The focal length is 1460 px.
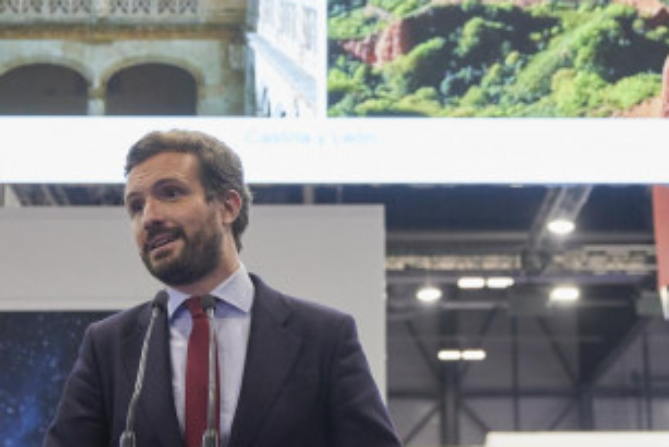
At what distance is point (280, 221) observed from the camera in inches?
193

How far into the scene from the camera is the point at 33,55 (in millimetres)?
5122

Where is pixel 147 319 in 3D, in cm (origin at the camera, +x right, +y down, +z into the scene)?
(-30, 15, 236)

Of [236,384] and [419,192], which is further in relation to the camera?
[419,192]

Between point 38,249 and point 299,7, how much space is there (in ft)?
4.03

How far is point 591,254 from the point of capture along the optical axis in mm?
15563

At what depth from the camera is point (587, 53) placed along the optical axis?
16.7 feet

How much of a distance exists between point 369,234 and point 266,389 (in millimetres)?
2692

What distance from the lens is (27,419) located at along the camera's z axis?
485cm

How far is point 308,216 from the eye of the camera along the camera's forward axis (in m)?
4.90

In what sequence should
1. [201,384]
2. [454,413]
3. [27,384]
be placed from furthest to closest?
1. [454,413]
2. [27,384]
3. [201,384]

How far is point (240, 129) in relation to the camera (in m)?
4.96

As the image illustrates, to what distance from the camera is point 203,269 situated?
88.8 inches

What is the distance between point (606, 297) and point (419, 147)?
16137 millimetres

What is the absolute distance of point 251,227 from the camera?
4888 mm

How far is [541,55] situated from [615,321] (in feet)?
53.8

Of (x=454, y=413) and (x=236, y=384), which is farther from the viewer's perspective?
(x=454, y=413)

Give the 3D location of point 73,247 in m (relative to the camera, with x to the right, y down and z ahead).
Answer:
(-0.87, 0.08, 4.94)

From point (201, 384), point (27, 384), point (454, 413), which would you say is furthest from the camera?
point (454, 413)

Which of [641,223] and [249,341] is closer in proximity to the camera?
[249,341]

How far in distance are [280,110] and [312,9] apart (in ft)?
1.30

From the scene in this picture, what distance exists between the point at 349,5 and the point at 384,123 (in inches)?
18.4

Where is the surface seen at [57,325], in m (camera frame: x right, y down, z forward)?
(-0.92, 0.34, 4.91)
